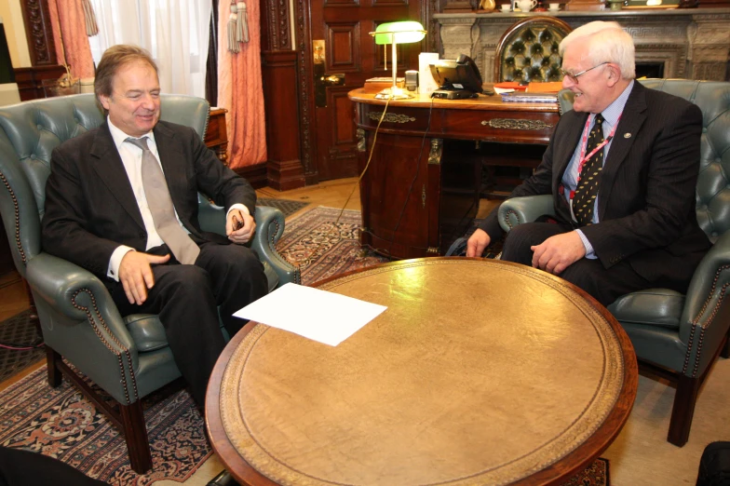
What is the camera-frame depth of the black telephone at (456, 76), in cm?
285.7
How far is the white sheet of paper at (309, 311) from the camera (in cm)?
144.2
